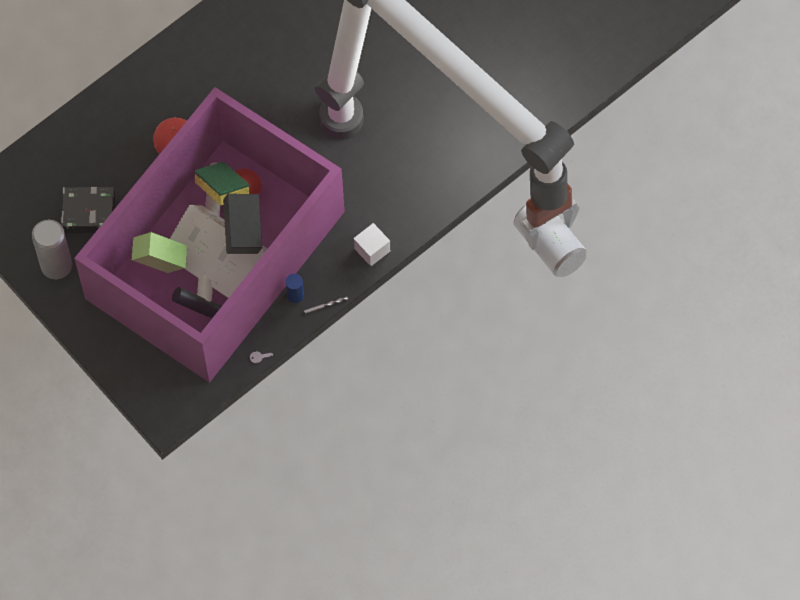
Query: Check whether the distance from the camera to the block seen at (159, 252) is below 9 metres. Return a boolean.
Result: True
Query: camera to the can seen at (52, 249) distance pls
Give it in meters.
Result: It's about 5.31 metres away.
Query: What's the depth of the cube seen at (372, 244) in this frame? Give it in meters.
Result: About 5.40 metres from the camera.
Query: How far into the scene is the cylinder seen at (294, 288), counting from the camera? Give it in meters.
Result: 5.35 metres or so.
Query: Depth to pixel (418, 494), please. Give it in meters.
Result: It's roughly 6.20 metres from the lens.
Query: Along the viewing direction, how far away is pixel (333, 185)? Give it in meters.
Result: 5.33 metres from the camera.
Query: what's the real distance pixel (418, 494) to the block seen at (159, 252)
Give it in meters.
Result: I'd say 1.10 metres.
